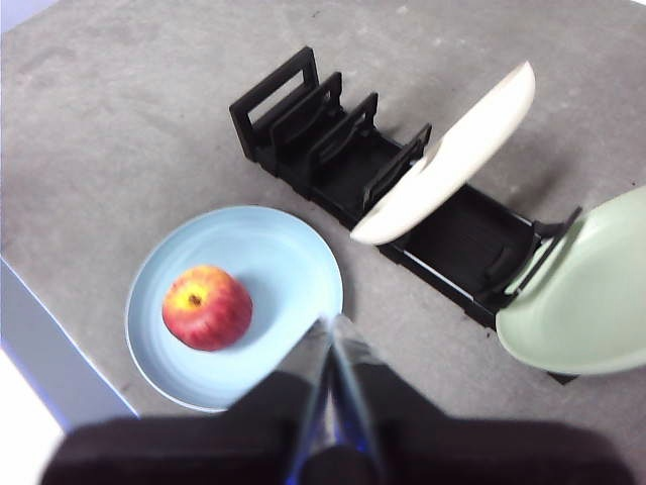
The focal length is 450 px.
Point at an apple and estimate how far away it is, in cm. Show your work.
Pixel: (207, 307)
Edge pixels: (172, 283), (241, 335)
Span in pixels = sqrt((241 - 172)^2 + (335 - 283)^2) = 86 px
Actual span ≈ 7.2 cm
Depth = focal length * actual span / span in pixels = 450 * 7.2 / 86 = 37.7 cm
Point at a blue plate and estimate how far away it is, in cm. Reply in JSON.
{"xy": [286, 267], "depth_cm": 45.0}
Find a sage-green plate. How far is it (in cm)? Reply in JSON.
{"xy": [577, 318], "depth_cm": 35.6}
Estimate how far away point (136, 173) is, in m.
0.524
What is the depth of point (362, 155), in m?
0.513
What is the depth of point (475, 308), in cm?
41.1
